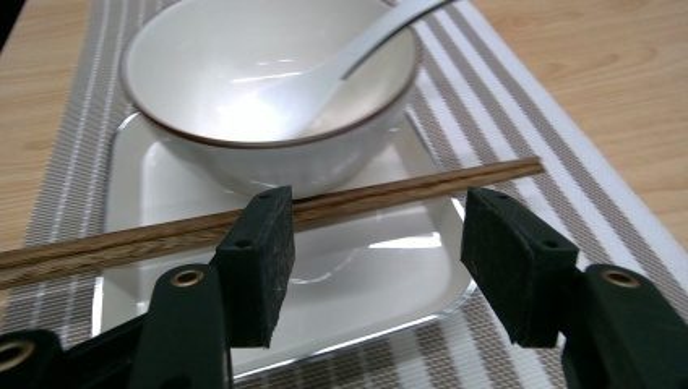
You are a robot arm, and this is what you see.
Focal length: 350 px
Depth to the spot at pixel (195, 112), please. 6.4 in
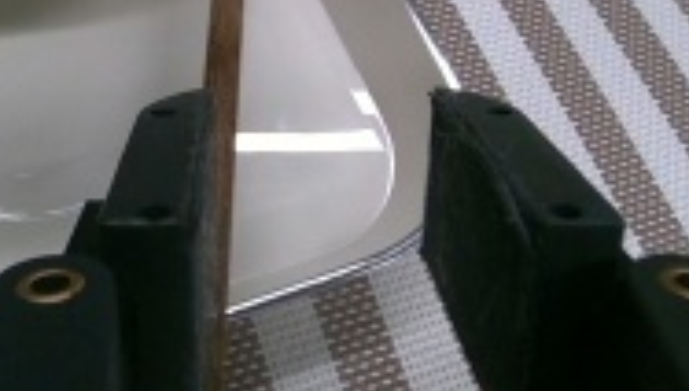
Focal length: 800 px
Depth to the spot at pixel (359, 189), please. 6.0 in
